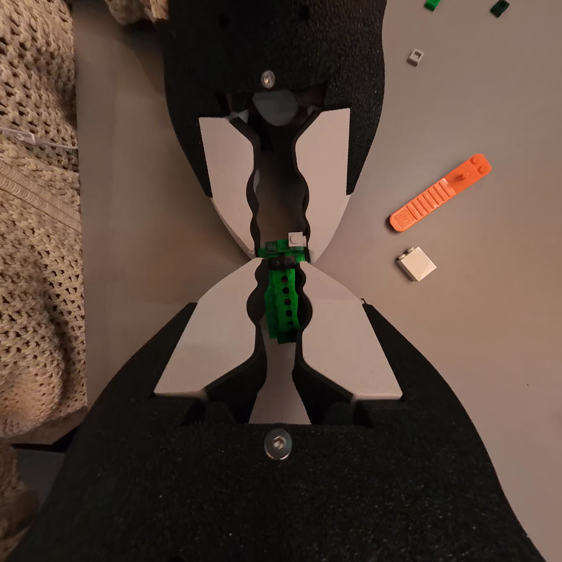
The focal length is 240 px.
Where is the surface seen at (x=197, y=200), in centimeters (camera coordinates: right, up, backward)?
(-6.6, 6.4, -18.7)

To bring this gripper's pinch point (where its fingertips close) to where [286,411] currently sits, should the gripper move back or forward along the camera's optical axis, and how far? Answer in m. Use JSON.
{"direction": "forward", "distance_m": 0.039}

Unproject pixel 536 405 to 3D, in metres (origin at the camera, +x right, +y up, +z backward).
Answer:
(0.182, -0.089, -0.167)

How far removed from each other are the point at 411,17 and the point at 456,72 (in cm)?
5.3

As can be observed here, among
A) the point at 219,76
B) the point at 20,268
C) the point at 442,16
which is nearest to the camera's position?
the point at 219,76

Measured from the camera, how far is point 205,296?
0.097 m

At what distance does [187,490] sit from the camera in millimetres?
43

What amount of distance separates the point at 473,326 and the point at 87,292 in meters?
0.301

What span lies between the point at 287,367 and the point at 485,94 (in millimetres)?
246

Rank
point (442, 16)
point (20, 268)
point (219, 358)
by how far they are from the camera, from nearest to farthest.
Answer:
point (219, 358) → point (20, 268) → point (442, 16)

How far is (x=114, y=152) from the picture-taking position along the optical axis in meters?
0.192

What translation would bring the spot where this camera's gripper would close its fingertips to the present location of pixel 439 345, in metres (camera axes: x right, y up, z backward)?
(0.117, -0.057, -0.030)

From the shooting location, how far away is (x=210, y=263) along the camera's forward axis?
7.35 inches

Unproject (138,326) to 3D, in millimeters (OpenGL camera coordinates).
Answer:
(-116, -37, -191)

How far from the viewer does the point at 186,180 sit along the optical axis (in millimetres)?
188

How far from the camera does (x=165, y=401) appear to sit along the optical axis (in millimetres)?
61

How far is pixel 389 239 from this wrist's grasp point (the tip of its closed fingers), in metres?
0.090

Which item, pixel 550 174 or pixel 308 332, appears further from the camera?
pixel 550 174

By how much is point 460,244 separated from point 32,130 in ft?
1.002

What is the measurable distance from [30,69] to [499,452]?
415 millimetres

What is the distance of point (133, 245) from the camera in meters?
0.191

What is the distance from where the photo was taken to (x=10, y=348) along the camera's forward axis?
14.8 cm

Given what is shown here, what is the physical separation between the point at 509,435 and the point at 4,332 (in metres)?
0.341

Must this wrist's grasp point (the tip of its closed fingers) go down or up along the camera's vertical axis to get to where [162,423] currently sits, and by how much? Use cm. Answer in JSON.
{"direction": "down", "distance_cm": 4.4}

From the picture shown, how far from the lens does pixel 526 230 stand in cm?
16.8

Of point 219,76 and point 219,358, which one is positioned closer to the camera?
point 219,358

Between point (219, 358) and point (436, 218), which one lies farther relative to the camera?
point (436, 218)
